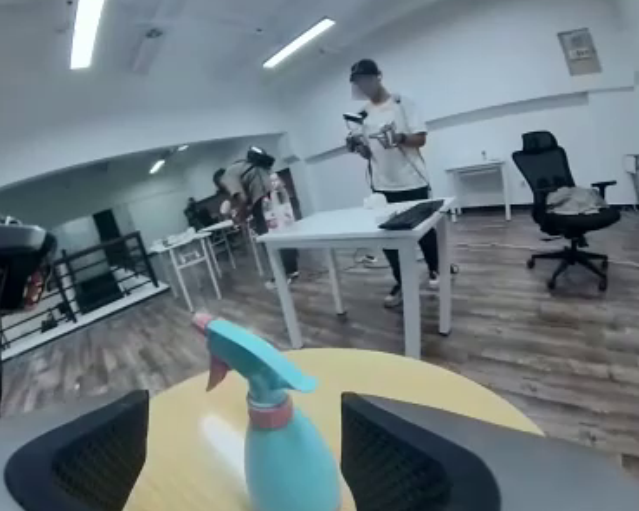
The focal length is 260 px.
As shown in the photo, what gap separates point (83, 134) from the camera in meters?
2.709

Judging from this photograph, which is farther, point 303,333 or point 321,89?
point 321,89

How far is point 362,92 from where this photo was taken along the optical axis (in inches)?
71.53

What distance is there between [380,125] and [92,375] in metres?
3.251

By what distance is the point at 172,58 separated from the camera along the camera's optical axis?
10.946 ft

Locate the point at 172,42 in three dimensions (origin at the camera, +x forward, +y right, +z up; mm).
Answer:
(2984, -2023, 3386)

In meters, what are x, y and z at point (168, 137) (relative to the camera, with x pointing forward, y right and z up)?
(3.821, -2.494, 2.109)

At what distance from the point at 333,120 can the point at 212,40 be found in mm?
2869

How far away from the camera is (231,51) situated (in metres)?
3.879

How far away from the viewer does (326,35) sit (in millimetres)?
4151

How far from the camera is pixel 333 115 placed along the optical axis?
533.3 cm

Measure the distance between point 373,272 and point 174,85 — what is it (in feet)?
14.993

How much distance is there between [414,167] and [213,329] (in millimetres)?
2041

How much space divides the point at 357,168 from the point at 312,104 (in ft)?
5.713

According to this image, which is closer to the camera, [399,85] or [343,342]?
[343,342]

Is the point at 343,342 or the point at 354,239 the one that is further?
the point at 343,342

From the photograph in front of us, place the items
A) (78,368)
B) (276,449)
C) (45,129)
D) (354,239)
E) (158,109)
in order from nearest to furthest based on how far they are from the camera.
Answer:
(276,449) < (354,239) < (78,368) < (45,129) < (158,109)

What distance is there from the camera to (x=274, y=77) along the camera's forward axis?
5.385 metres

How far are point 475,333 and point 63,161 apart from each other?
506.6 cm

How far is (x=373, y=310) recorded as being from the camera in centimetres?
219.3

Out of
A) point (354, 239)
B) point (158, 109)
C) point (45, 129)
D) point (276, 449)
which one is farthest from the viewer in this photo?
point (158, 109)

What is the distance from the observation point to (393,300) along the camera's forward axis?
2209 mm

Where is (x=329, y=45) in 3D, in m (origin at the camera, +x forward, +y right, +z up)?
(4.420, 0.430, 3.979)
